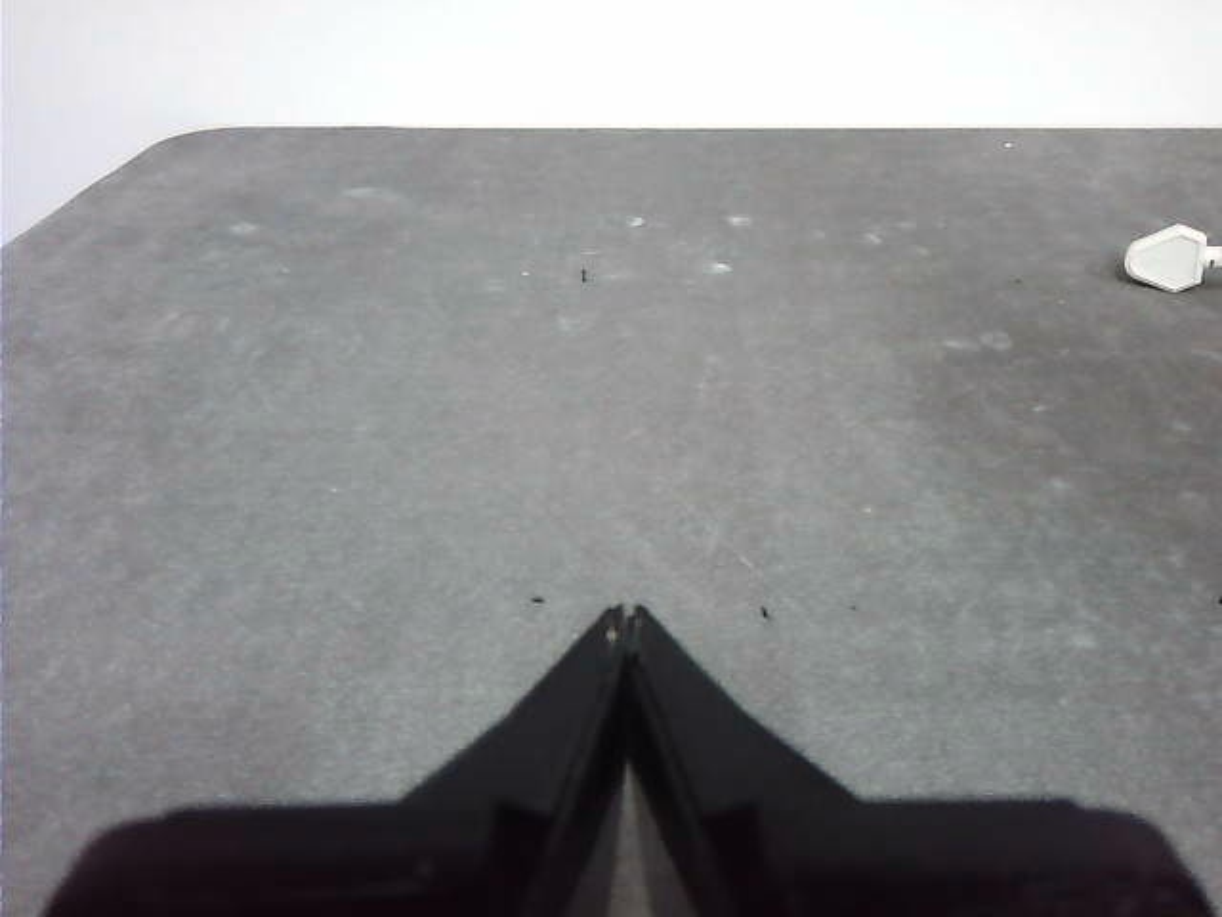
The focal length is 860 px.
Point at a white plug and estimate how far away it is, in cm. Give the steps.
Pixel: (1169, 258)
Edges: (1160, 229), (1185, 291)
Size in pixels = sqrt((1185 - 1160)^2 + (291 - 229)^2) = 67 px
Actual size ≈ 3.5 cm
Depth = focal length * actual size / size in pixels = 860 * 3.5 / 67 = 44.9 cm
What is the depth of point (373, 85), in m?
0.669
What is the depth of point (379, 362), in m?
0.396
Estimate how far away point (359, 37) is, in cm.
64.9
